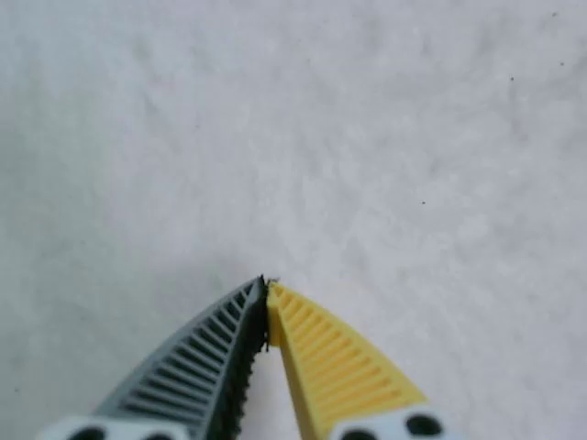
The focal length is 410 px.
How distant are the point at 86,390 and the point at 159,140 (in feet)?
0.296

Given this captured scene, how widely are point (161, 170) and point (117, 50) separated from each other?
2.10 inches

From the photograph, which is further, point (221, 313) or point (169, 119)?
point (169, 119)

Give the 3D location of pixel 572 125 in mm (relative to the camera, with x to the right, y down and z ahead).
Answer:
(97, -34, 145)

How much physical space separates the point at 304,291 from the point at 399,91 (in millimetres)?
80

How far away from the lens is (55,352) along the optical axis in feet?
0.468

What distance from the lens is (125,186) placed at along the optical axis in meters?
0.152

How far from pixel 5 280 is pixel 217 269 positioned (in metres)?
0.077

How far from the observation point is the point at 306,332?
0.107 meters

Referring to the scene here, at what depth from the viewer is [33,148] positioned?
157 millimetres

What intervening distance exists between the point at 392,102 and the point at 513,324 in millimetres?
86

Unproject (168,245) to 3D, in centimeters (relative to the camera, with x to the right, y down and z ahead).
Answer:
(-4.5, 0.8, 14.7)

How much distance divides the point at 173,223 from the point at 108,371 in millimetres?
54

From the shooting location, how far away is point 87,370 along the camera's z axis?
141mm

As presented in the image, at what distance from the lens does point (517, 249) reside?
139mm

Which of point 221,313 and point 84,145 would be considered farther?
point 84,145

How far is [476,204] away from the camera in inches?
5.62

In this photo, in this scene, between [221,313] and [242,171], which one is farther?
[242,171]

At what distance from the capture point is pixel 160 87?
0.158 metres

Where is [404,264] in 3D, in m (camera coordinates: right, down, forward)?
(0.037, 0.014, 0.141)

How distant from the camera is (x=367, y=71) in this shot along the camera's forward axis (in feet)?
0.506
